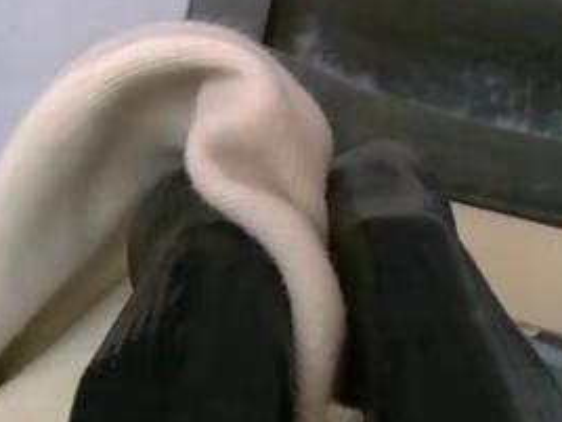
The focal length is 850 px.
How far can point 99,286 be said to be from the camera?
9.0 centimetres

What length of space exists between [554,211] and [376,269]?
1.624 feet

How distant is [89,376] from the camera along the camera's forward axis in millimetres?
61

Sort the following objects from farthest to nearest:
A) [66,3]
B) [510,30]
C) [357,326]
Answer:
1. [66,3]
2. [510,30]
3. [357,326]

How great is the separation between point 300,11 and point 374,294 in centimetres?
51.4

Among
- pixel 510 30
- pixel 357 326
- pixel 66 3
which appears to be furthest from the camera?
pixel 66 3

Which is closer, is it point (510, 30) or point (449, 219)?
point (449, 219)

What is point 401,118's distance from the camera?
0.55 m

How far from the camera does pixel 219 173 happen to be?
0.07 m

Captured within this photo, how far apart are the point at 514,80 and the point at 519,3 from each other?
4.9 centimetres

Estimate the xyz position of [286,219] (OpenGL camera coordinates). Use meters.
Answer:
(0.000, -0.001, -0.070)

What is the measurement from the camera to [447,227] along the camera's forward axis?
7.5cm

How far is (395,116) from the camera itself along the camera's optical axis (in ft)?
1.82

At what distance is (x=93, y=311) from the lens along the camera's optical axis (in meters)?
0.09

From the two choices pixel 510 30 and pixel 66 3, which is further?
pixel 66 3

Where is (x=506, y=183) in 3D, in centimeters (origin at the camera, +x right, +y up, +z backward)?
(14.0, 1.8, -54.2)

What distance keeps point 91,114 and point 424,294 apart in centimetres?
3.4

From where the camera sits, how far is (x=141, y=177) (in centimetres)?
8.4

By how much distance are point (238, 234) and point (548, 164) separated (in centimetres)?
49.8

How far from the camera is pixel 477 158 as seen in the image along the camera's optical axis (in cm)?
54.4

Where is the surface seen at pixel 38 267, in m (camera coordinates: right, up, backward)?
(-0.025, -0.006, -0.087)

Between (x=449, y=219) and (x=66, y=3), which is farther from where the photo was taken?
(x=66, y=3)
